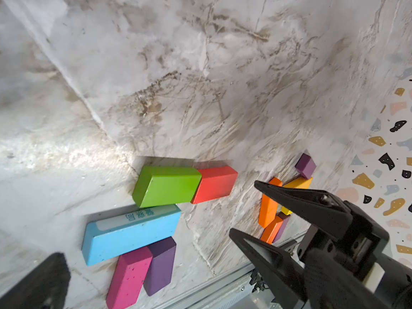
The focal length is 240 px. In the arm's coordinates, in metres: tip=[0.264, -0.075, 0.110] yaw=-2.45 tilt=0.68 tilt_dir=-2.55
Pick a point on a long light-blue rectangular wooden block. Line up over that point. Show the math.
Long light-blue rectangular wooden block: pixel (130, 234)
Going straight down, the gripper lands at: (94, 146)
Error right in the image ≈ 0.009 m
Error up in the image ≈ -0.079 m
Image right, in the arm's axes = (cos(yaw), sin(yaw)) = (cos(-2.45), sin(-2.45)) = (-0.770, -0.638)
Image up, in the arm's axes = (-sin(yaw), cos(yaw)) = (0.638, -0.770)
Move = error right · image right + error up · image up = 0.009 · (-0.770, -0.638) + (-0.079) · (0.638, -0.770) = (-0.057, 0.055) m
New position = tip + move = (0.264, -0.075) + (-0.057, 0.055) = (0.207, -0.020) m
Distance to move = √((-0.057)² + 0.055²) = 0.079 m
Lined up already (within 0.02 m)? 0.079 ≥ 0.02, so no
